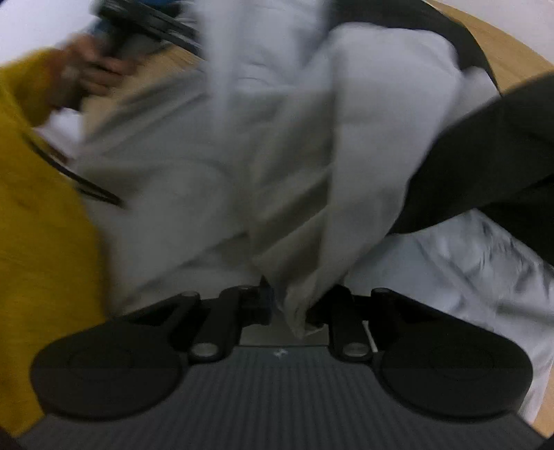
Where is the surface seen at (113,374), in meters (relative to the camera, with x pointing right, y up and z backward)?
(-0.042, -0.034, -0.048)

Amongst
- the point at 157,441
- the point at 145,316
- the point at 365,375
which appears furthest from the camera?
the point at 145,316

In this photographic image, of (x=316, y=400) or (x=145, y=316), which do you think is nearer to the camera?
(x=316, y=400)

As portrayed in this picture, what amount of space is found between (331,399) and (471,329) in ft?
0.169

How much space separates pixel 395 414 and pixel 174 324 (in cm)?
6.7

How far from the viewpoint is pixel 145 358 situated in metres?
0.055

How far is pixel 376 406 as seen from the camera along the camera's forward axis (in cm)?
4.4

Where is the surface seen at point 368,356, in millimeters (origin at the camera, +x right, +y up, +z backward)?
(23, -31, -61)

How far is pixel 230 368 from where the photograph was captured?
0.057 meters

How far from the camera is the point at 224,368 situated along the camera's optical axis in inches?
2.23

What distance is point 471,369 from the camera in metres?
0.047

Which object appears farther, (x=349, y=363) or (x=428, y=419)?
(x=349, y=363)

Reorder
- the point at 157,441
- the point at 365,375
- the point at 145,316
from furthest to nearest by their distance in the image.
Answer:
the point at 145,316
the point at 365,375
the point at 157,441

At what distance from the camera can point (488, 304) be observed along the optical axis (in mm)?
157

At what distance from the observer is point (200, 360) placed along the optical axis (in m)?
0.060

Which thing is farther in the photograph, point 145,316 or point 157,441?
point 145,316

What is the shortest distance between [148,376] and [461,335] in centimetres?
8.8

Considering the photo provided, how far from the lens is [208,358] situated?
6.1cm

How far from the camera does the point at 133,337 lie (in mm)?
63

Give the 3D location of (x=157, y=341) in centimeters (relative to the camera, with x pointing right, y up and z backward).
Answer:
(-3.5, -2.9, -6.3)

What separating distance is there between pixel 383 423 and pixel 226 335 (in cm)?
5.0

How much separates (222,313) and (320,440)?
0.181 ft
